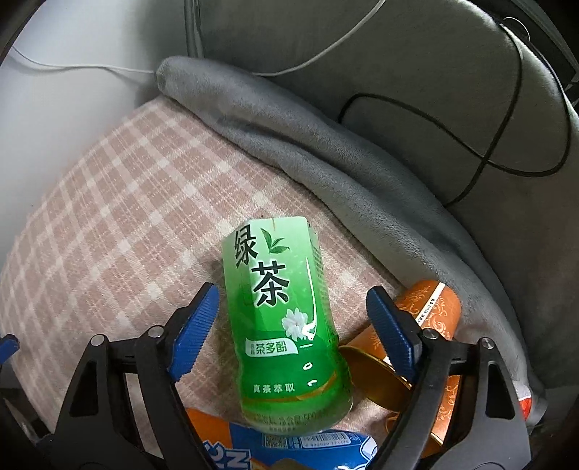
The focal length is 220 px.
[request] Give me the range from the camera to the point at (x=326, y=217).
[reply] Around 7.3 inches.
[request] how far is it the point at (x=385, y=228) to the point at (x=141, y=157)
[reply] Around 9.3 inches.
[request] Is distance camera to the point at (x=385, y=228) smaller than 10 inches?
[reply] Yes.
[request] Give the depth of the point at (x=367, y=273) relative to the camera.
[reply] Around 6.9 inches.
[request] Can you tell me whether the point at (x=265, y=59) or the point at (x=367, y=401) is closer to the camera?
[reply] The point at (x=367, y=401).
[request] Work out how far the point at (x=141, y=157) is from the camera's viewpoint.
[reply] Around 7.2 inches.
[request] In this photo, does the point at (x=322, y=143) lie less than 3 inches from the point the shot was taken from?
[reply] No.
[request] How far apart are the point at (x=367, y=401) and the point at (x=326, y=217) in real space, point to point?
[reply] Around 6.3 inches.
